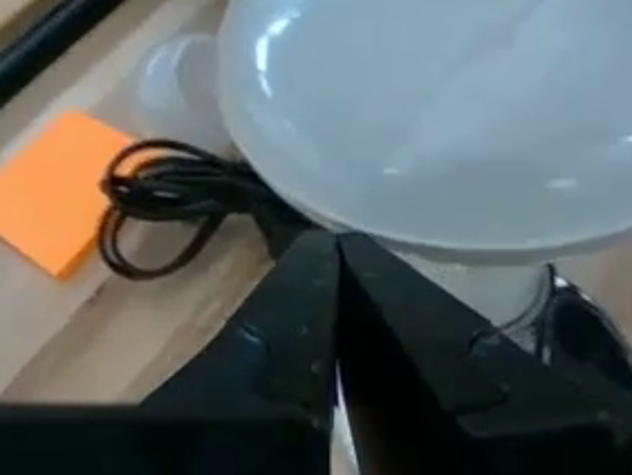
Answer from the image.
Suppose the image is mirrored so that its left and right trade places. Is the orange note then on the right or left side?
Right.

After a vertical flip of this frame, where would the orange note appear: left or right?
Left.

